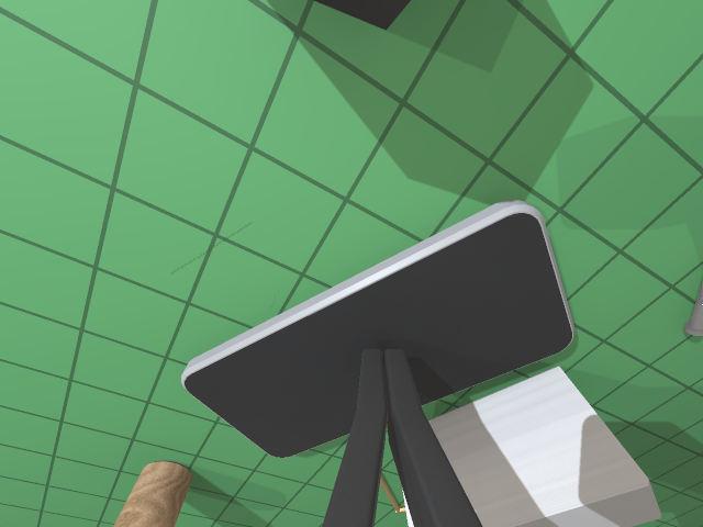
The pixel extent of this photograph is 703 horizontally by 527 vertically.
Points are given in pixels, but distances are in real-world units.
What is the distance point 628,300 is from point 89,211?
0.19 m

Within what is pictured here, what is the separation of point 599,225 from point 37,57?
164mm

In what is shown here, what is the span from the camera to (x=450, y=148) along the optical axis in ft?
0.29

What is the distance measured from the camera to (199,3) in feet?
0.23

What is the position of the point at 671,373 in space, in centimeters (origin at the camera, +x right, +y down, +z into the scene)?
(14.4, 4.9, 14.0)

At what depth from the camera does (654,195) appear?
99 millimetres

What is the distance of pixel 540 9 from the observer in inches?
2.93

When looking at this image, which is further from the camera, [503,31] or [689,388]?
[689,388]

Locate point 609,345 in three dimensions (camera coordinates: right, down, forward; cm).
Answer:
(10.7, 3.4, 13.0)

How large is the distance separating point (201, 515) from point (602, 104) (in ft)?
0.89

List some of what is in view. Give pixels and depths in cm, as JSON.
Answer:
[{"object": "phone", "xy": [410, 301], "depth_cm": 10.5}, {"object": "block", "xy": [543, 459], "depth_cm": 11.3}]

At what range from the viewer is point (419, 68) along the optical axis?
0.08 m

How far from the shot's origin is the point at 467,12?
0.07 metres

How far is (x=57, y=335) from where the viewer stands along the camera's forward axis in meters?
0.12

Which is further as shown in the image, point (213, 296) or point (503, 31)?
point (213, 296)

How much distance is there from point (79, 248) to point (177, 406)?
0.260ft

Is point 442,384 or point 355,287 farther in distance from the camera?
point 442,384

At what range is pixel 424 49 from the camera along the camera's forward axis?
0.255 feet
